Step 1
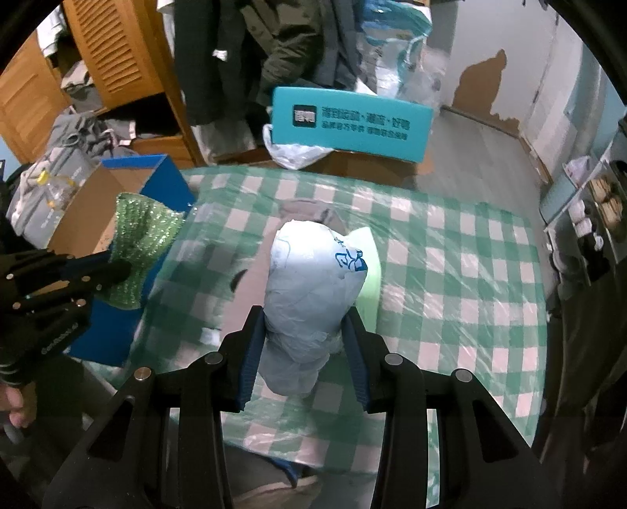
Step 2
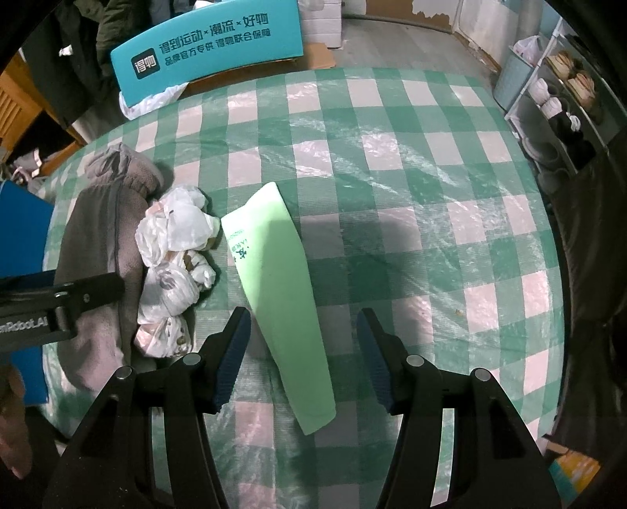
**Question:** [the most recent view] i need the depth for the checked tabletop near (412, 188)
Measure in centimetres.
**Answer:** 17.3 centimeters

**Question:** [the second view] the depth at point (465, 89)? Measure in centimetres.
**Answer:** 17.3 centimeters

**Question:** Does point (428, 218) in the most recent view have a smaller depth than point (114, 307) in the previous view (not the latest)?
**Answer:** Yes

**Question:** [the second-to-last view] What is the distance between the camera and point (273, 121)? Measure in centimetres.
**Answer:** 47.0 centimeters

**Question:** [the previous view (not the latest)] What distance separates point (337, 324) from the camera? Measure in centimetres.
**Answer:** 11.2 centimeters

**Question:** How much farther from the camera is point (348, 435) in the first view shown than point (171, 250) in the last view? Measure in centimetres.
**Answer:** 5.7 centimeters

